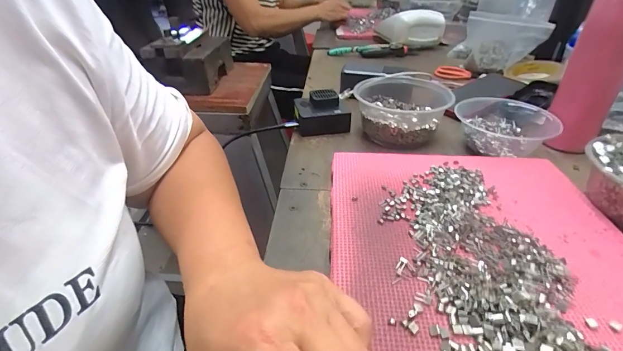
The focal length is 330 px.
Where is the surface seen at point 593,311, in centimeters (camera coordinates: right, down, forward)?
(20.7, 9.9, 24.4)

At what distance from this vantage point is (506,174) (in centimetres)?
39.0

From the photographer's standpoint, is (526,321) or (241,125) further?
(241,125)

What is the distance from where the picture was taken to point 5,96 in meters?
0.175

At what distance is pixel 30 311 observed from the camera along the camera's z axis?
6.90 inches

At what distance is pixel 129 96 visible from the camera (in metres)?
0.247

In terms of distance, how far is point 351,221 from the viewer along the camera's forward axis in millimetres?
324

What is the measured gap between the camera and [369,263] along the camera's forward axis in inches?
11.05

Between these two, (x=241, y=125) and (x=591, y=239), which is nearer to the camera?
(x=591, y=239)

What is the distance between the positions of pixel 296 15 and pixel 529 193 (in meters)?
0.968

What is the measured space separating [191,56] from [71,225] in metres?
0.569

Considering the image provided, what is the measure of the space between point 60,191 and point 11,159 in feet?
0.099

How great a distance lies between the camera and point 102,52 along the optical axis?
8.67 inches

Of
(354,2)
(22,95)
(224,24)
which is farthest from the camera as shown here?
(354,2)

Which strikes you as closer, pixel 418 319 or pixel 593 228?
pixel 418 319

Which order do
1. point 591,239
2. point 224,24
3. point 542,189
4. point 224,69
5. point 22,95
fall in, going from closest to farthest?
1. point 22,95
2. point 591,239
3. point 542,189
4. point 224,69
5. point 224,24

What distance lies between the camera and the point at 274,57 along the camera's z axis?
4.046ft

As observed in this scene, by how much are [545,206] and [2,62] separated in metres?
0.443

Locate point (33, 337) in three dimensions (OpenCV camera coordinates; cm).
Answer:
(-14.5, 8.5, 17.4)

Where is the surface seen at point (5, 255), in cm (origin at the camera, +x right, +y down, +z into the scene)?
(-15.6, 4.1, 17.0)

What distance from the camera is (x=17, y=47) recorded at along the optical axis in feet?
0.595

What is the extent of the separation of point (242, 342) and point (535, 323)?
196mm
